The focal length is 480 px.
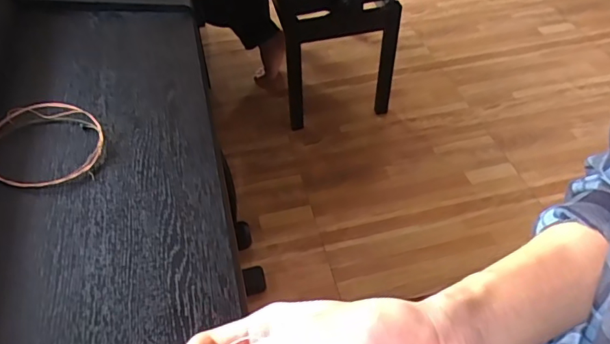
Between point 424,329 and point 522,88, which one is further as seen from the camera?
point 522,88

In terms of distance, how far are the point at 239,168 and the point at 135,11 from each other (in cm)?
87.3

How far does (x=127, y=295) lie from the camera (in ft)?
1.09

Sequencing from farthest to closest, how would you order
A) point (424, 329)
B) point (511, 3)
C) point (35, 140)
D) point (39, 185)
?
1. point (511, 3)
2. point (35, 140)
3. point (39, 185)
4. point (424, 329)

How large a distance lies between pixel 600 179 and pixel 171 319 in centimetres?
32.6

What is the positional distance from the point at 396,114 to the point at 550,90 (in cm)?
51.4

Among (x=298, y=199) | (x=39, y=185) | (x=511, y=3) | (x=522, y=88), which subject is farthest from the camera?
(x=511, y=3)

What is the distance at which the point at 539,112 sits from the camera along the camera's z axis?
4.949 ft

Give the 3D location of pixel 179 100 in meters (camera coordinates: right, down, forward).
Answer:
(-0.130, -0.074, 0.493)

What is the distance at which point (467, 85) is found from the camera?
1601 mm

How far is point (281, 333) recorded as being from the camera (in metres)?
0.24

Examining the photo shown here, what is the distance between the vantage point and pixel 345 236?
124.4 centimetres

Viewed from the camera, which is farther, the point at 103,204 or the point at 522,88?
the point at 522,88

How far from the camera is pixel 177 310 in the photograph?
33.2 centimetres

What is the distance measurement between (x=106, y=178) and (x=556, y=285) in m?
0.34

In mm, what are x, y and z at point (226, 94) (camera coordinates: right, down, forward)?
(-273, -269, 1672)

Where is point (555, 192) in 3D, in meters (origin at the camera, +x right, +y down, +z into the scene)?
(0.674, 0.056, 1.314)

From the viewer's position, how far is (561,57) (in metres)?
1.68

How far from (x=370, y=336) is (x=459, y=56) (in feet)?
5.41

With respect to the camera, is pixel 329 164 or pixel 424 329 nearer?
pixel 424 329

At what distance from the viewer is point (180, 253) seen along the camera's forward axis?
14.30 inches

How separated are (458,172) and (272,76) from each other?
73.6 centimetres

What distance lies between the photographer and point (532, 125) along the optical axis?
4.840 ft
